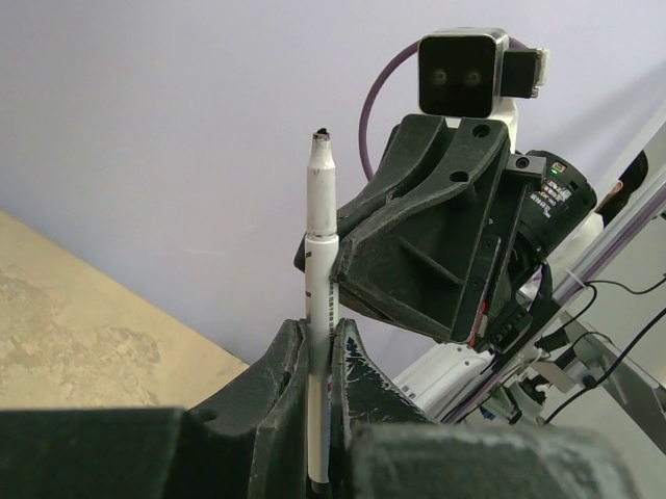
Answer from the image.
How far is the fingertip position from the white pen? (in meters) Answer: Close to 0.038 m.
